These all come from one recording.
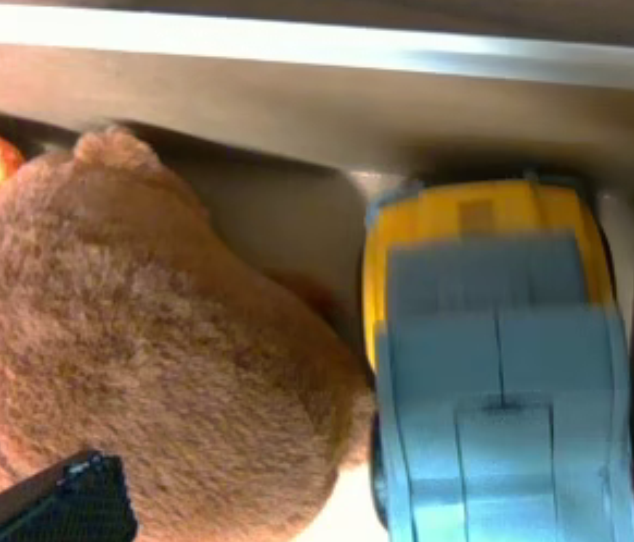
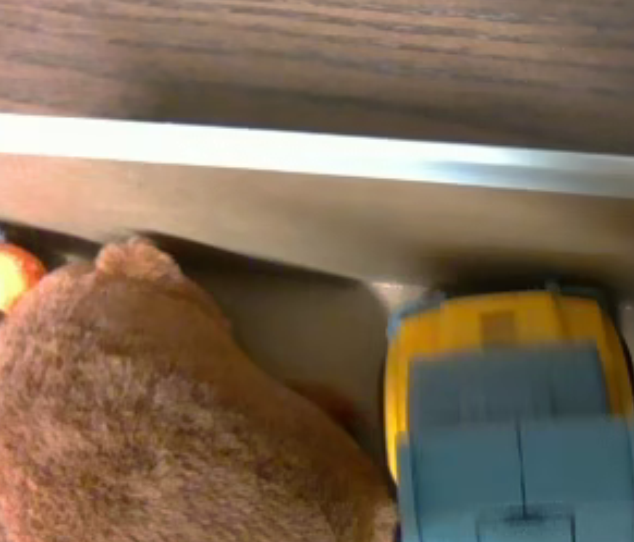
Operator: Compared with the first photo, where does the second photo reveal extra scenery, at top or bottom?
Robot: top
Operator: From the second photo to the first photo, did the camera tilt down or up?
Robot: down
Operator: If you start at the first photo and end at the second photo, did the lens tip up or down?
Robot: up
